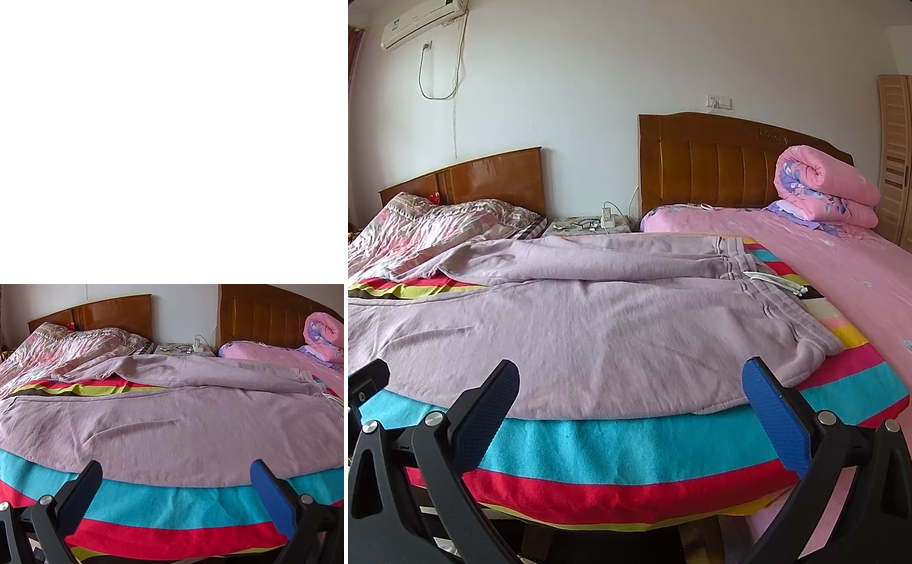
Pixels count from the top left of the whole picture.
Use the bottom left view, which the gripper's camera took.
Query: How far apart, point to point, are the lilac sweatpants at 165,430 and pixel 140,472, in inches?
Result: 3.6 inches
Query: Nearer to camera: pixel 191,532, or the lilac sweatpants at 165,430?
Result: Pixel 191,532
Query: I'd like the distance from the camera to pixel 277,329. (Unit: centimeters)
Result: 129.0 centimeters
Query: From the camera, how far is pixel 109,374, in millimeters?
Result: 472 millimeters
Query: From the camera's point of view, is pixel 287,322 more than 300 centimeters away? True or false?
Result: False
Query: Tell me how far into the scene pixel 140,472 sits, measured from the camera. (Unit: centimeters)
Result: 23.8 centimeters
